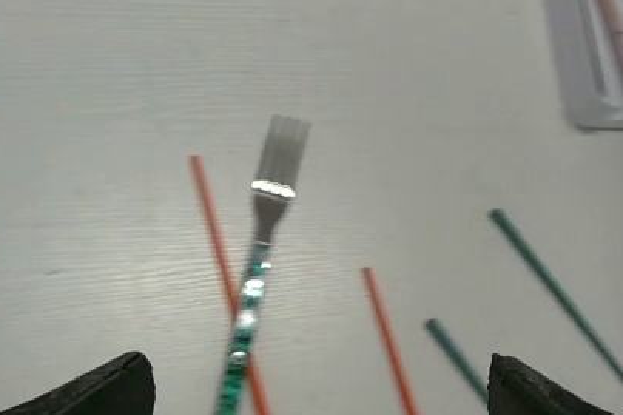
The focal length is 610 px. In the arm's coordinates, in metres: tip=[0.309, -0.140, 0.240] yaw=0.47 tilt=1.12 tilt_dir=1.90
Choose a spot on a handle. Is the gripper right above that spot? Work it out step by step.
Handle: pixel (247, 323)
Where the gripper would land: (226, 402)
Offset right in the picture ~ 0.011 m
Offset up in the picture ~ 0.047 m
Picture right, in the arm's axes = (cos(yaw), sin(yaw)) = (cos(0.47), sin(0.47)) = (0.892, 0.453)
Picture up, in the arm's axes = (-sin(yaw), cos(yaw)) = (-0.453, 0.892)
Move = offset right * picture right + offset up * picture up = 0.011 * (0.892, 0.453) + 0.047 * (-0.453, 0.892) = (-0.011, 0.047) m
Goal = tip + move = (0.309, -0.140) + (-0.011, 0.047) = (0.298, -0.093) m
Length of the move = sqrt((-0.011)**2 + 0.047**2) = 0.048 m
Lined up (within 0.02 m)? 0.048 >= 0.02, so no
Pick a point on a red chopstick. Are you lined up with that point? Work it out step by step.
Red chopstick: pixel (261, 401)
Where the gripper would land: (226, 402)
Offset right in the picture ~ 0.023 m
Offset up in the picture ~ 0.001 m
Picture right, in the arm's axes = (cos(yaw), sin(yaw)) = (cos(0.47), sin(0.47)) = (0.892, 0.453)
Picture up, in the arm's axes = (-sin(yaw), cos(yaw)) = (-0.453, 0.892)
Move = offset right * picture right + offset up * picture up = 0.023 * (0.892, 0.453) + 0.001 * (-0.453, 0.892) = (0.020, 0.011) m
Goal = tip + move = (0.309, -0.140) + (0.020, 0.011) = (0.329, -0.129) m
Length of the move = sqrt(0.020**2 + 0.011**2) = 0.023 m
Lined up (within 0.02 m)? 0.023 >= 0.02, so no
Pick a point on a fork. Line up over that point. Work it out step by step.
Fork: pixel (284, 145)
Where the gripper would land: (226, 402)
Offset right in the picture ~ 0.031 m
Offset up in the picture ~ 0.169 m
Picture right, in the arm's axes = (cos(yaw), sin(yaw)) = (cos(0.47), sin(0.47)) = (0.892, 0.453)
Picture up, in the arm's axes = (-sin(yaw), cos(yaw)) = (-0.453, 0.892)
Move = offset right * picture right + offset up * picture up = 0.031 * (0.892, 0.453) + 0.169 * (-0.453, 0.892) = (-0.049, 0.165) m
Goal = tip + move = (0.309, -0.140) + (-0.049, 0.165) = (0.260, 0.025) m
Length of the move = sqrt((-0.049)**2 + 0.165**2) = 0.172 m
Already lined up (within 0.02 m)? 0.172 >= 0.02, so no
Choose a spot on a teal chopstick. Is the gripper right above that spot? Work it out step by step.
Teal chopstick: pixel (500, 219)
Where the gripper would land: (226, 402)
Offset right in the picture ~ 0.190 m
Offset up in the picture ~ 0.133 m
Picture right, in the arm's axes = (cos(yaw), sin(yaw)) = (cos(0.47), sin(0.47)) = (0.892, 0.453)
Picture up, in the arm's axes = (-sin(yaw), cos(yaw)) = (-0.453, 0.892)
Move = offset right * picture right + offset up * picture up = 0.190 * (0.892, 0.453) + 0.133 * (-0.453, 0.892) = (0.109, 0.205) m
Goal = tip + move = (0.309, -0.140) + (0.109, 0.205) = (0.418, 0.065) m
Length of the move = sqrt(0.109**2 + 0.205**2) = 0.232 m
Lined up (within 0.02 m)? 0.232 >= 0.02, so no
